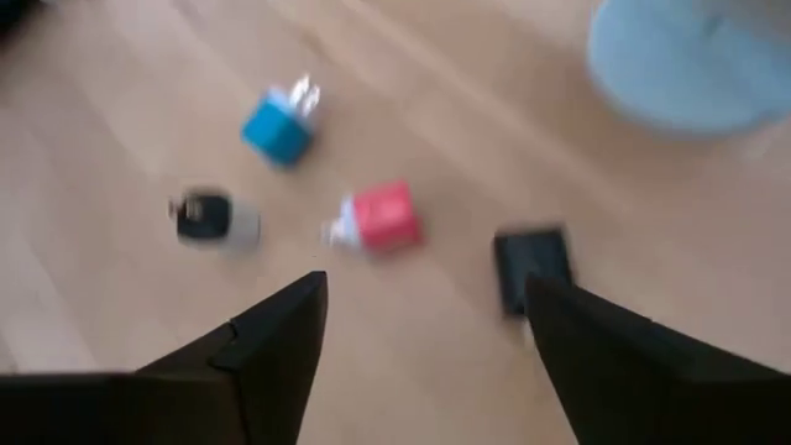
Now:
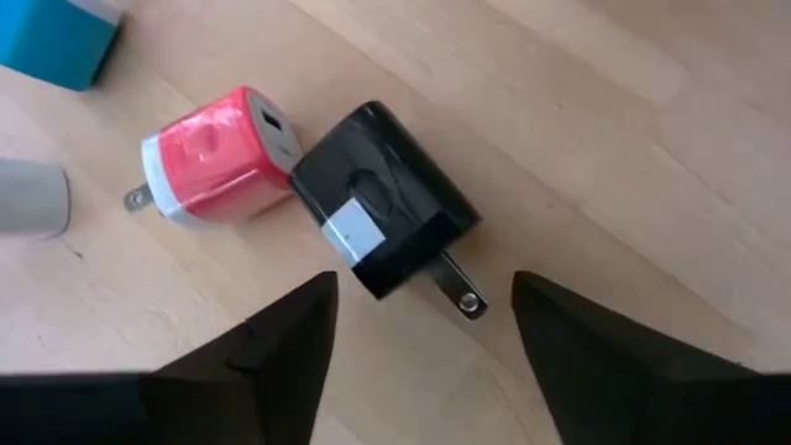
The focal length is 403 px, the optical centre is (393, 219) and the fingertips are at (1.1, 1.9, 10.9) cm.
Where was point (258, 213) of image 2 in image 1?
[392, 250]
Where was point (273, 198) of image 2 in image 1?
[402, 244]
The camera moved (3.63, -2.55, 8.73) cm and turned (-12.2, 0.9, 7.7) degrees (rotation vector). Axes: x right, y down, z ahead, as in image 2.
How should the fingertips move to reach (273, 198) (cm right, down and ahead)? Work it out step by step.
Match in image 1: (402, 244)
Lens distortion: small
With the camera's turn undone = (402, 244) rotated by (12.2, -0.9, -7.7) degrees = (393, 157)
Shift in x = 393 - 273 = 120 px
Pixels from centre = 393 - 393 = 0 px
Depth = (focal length * move right - pixels from centre * move ahead) / shift = (403 * 3.63 - 0 * 8.73) / 120 = (1462.89 - 0) / 120 = 1462.89 / 120 = 12.2 cm
Right of the camera = (x - centre x) * depth / focal length = (273 - 393) * 12.2 / 403 = -3.6 cm
Down from the camera = (y - centre y) * depth / focal length = (198 - 219) * 12.2 / 403 = -0.6 cm
Offset = (right, down, depth) - fingertips = (-3.6, -0.6, 12.2) - (1.1, 1.9, 10.9) = (-4.7, -2.5, 1.3) cm
Between the fingers? no
